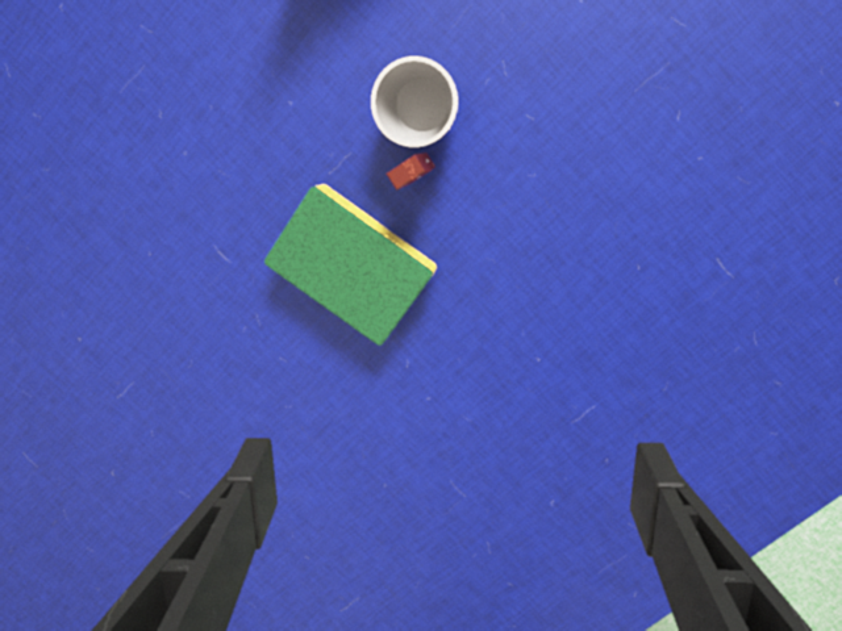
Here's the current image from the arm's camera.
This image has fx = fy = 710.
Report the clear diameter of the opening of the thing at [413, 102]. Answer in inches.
1.7
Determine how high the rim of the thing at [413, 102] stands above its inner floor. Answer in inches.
1.4
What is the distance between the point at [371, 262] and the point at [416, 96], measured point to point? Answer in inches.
4.0
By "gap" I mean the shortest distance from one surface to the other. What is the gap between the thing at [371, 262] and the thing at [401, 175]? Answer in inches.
1.2
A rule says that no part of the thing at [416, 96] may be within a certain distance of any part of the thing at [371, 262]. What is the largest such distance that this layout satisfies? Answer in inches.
2.0
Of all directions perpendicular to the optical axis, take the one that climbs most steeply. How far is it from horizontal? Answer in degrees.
16
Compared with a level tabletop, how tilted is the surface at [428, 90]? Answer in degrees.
0
